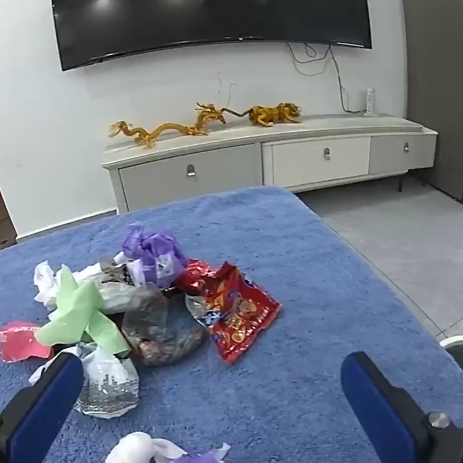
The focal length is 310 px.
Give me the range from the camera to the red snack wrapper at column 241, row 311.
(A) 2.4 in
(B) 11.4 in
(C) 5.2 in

B

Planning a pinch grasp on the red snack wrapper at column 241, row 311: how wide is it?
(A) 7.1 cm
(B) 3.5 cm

A

